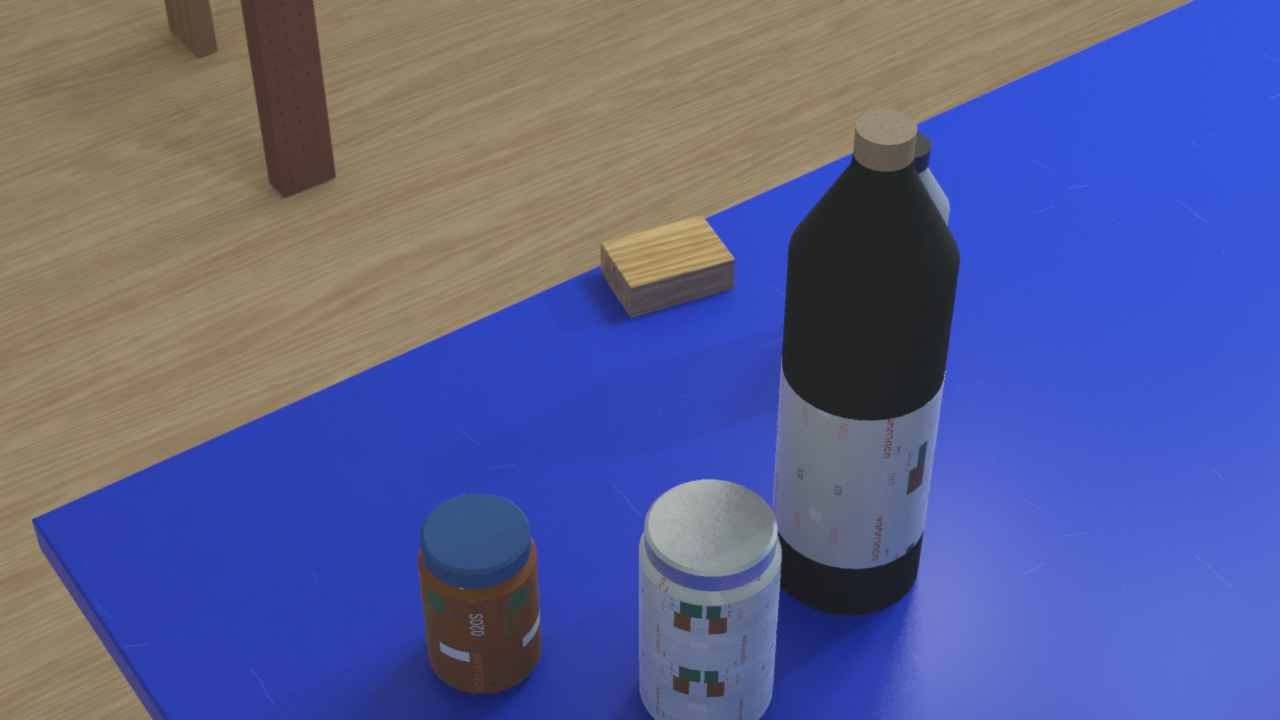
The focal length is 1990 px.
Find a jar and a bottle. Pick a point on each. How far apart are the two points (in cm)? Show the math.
Jar: at (708, 603), depth ≈ 100.0 cm
Bottle: at (862, 377), depth ≈ 102.2 cm
Offset across the image ≈ 13.9 cm
Depth offset = 102.2 - 100.0 = 2.2 cm
Distance = √(offset across the image² + depth offset²) = √(13.9² + 2.2²) = 14.1 cm
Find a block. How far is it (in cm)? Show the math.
Location: (667, 266)
Edges: (608, 282), (727, 249)
Size in the image = √((727 - 608)² + (282 - 249)²) = 123 px
True size ≈ 8.4 cm
Distance from the camera = focal length · true size / size in the image = 1990 · 8.4 / 123 = 135.9 cm
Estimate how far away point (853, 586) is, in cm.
112.8
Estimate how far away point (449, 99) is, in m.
2.690
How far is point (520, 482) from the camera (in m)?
1.226
